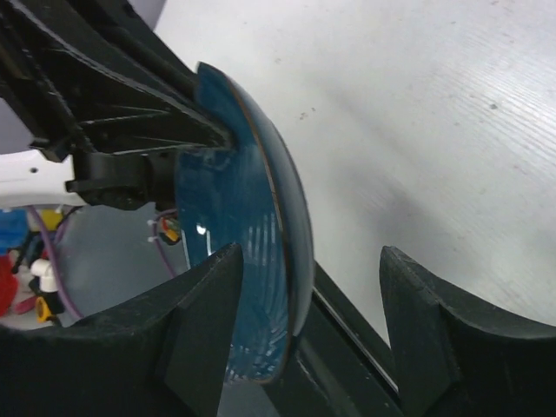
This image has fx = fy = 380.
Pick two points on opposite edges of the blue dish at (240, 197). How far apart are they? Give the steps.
Physical size ≈ 14.7 cm
Edge pixels: (211, 66), (278, 374)
Size in the image = √((278 − 211)² + (374 − 66)²) = 315 px
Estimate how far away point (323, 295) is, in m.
0.402
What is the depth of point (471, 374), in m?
0.063
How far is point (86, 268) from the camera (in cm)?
73.7
